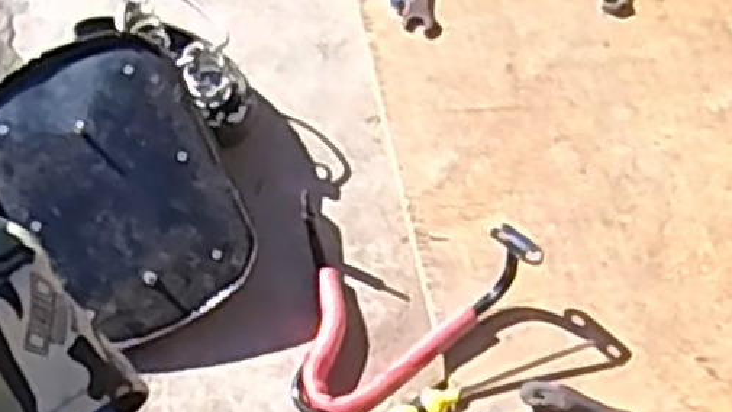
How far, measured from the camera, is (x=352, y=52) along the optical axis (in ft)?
3.577

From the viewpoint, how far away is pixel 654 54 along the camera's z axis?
1.079 m

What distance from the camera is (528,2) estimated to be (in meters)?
1.116

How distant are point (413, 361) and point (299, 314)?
0.121 meters

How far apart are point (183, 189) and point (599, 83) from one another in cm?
44.7

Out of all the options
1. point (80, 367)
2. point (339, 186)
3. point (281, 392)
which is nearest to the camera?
point (80, 367)

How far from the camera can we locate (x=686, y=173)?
0.999m

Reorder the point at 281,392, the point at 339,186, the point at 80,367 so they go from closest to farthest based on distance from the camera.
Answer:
the point at 80,367 < the point at 281,392 < the point at 339,186

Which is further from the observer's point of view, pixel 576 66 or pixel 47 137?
pixel 576 66

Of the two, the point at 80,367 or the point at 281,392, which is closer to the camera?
the point at 80,367

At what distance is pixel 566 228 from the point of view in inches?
38.15

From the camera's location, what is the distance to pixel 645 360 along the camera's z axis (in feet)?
2.925

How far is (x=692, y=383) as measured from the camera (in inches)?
34.56

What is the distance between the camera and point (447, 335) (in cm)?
89.8

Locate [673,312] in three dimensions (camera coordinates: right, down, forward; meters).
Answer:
(0.288, 0.100, 0.921)

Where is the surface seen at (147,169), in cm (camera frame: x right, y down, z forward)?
(-19.8, -3.2, 92.1)

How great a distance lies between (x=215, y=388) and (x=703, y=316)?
18.00 inches

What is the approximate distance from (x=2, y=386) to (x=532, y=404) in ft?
1.935

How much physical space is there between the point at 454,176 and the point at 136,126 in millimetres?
309

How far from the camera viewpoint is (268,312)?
93.8 cm

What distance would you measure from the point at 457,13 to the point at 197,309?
43.7 centimetres

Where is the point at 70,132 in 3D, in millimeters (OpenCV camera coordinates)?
(-267, -64, 925)

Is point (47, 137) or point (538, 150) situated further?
point (538, 150)
